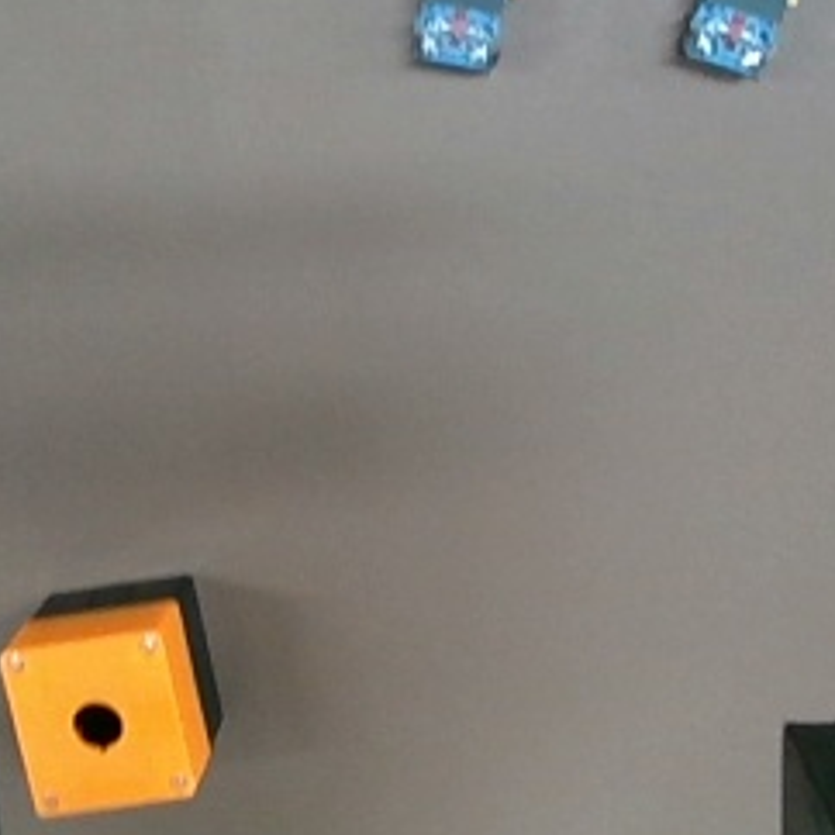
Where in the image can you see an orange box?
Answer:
<105, 698>
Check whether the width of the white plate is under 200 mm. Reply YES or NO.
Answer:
There isn't a white plate in this view.
